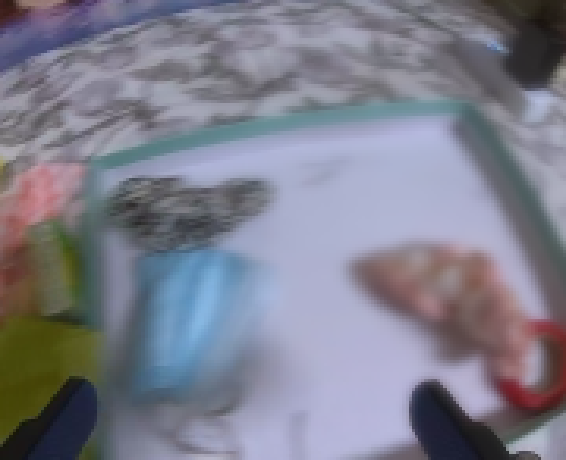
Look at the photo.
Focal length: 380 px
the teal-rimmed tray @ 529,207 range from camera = 226 mm
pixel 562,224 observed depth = 246 mm
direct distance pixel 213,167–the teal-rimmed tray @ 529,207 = 230 mm
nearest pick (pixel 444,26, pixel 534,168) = pixel 534,168
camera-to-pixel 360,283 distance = 218 mm
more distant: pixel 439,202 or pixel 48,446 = pixel 439,202
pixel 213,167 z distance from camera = 264 mm
